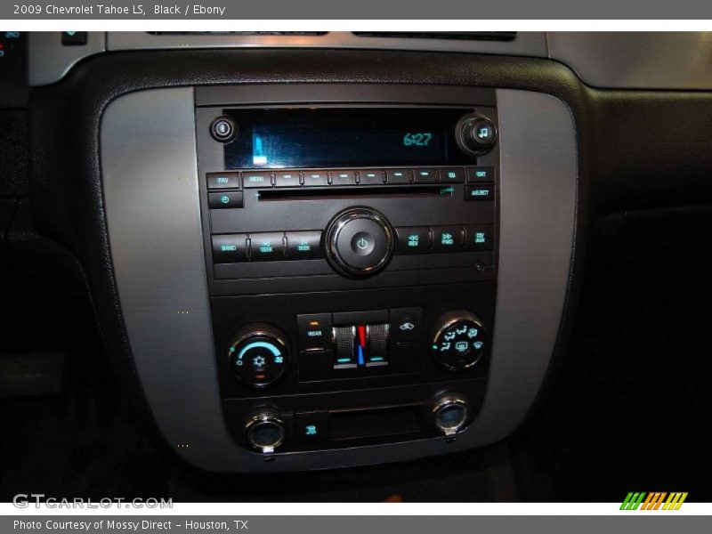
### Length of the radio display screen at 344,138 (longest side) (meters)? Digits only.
0.14

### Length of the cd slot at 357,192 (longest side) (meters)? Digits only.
0.12

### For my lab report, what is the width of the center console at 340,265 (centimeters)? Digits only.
29

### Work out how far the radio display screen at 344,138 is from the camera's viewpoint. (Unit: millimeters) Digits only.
343

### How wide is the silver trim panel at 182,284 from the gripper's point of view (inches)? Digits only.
12

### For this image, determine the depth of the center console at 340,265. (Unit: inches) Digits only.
14

